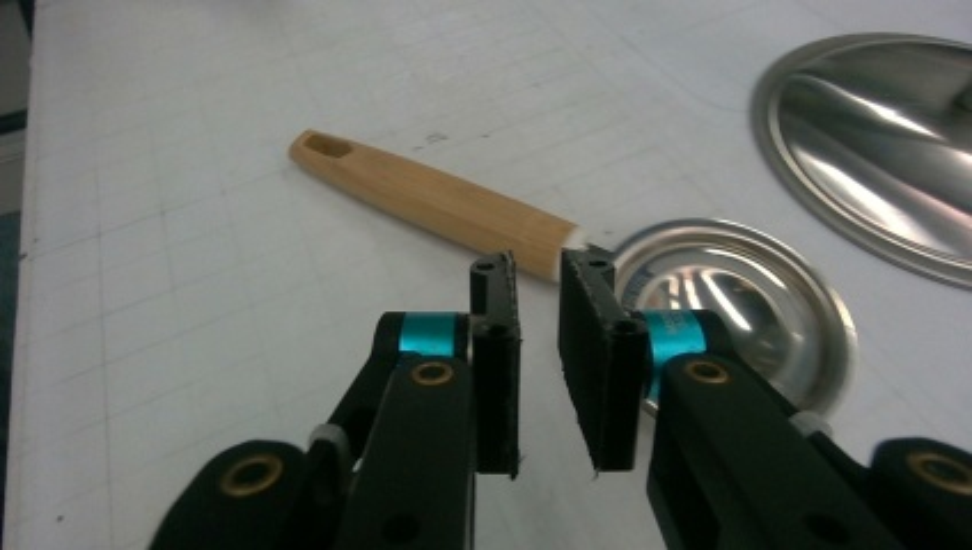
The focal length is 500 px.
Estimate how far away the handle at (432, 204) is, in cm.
17.3
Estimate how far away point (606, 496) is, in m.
0.128
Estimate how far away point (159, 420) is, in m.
0.145
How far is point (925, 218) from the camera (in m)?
0.170
